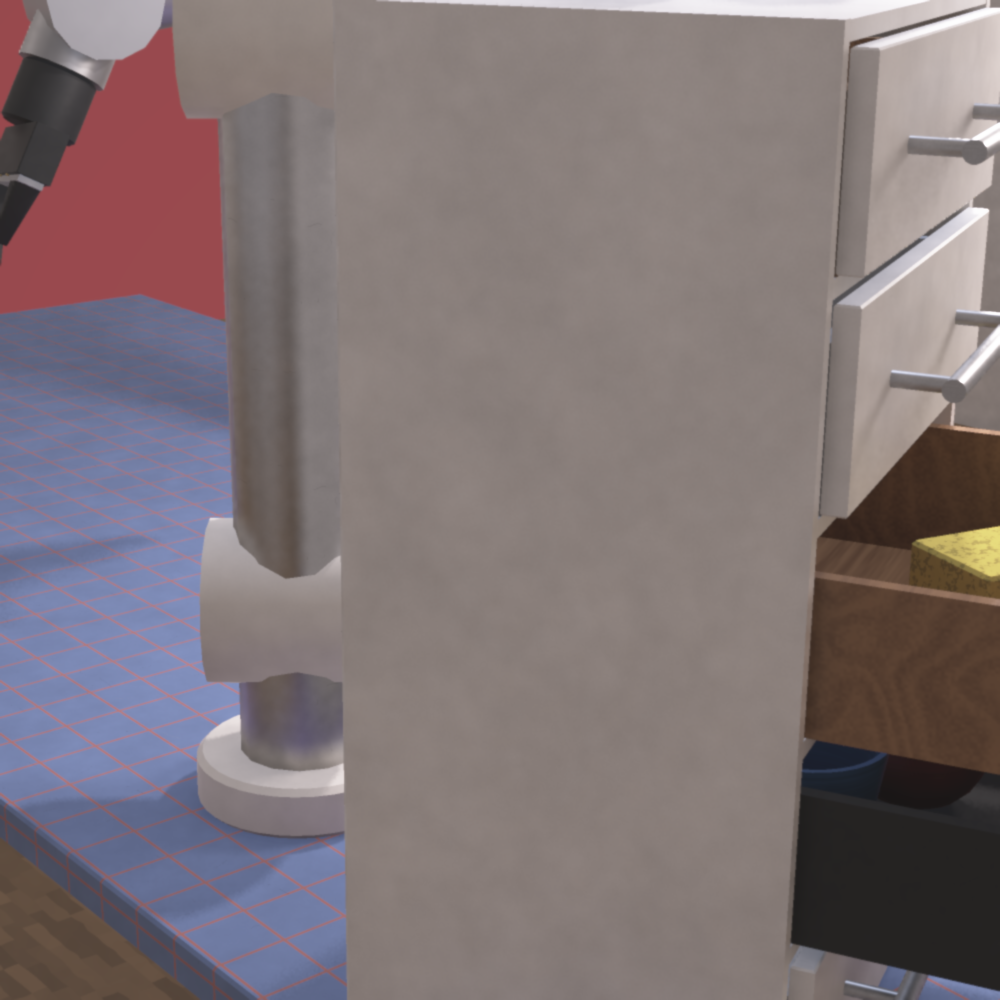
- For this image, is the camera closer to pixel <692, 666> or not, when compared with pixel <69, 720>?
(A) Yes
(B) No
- A
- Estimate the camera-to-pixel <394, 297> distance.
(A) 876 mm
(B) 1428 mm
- A
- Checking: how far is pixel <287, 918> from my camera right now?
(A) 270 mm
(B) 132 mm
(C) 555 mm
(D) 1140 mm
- D
